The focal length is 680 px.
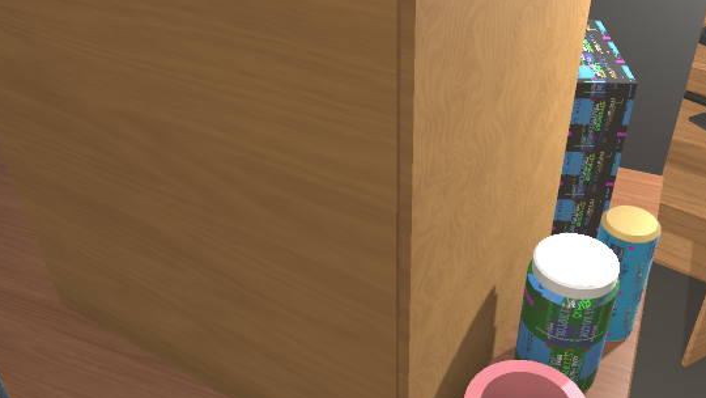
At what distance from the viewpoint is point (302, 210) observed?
43.0 centimetres

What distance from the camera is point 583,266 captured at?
1.797 feet

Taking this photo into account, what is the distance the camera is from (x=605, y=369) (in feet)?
2.07

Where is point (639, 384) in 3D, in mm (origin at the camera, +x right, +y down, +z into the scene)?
(719, 463, 1653)

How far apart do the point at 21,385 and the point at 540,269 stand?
0.48 m

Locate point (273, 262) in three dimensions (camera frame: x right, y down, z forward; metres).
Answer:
(-0.053, 0.044, 0.478)

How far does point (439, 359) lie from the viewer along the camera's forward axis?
0.51m

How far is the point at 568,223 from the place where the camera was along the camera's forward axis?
74.7 centimetres

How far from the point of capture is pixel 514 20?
42.3 centimetres

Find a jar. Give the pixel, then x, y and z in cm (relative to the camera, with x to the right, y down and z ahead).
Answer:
(568, 305), at (17.4, 8.6, 53.9)

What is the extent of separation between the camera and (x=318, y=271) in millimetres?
454

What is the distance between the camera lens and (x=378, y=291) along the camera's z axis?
1.405 ft
